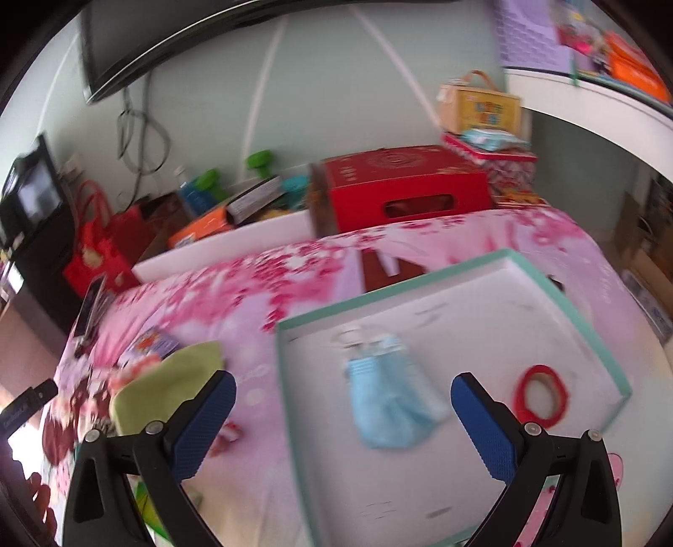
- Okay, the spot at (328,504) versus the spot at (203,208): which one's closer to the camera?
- The spot at (328,504)
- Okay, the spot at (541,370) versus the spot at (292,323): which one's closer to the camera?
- The spot at (541,370)
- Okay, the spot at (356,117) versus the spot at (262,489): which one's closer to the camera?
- The spot at (262,489)
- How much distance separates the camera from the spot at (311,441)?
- 190 millimetres
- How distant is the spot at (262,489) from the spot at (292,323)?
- 164 millimetres
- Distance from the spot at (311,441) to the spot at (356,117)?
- 687 millimetres
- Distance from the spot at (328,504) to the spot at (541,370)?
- 205 millimetres
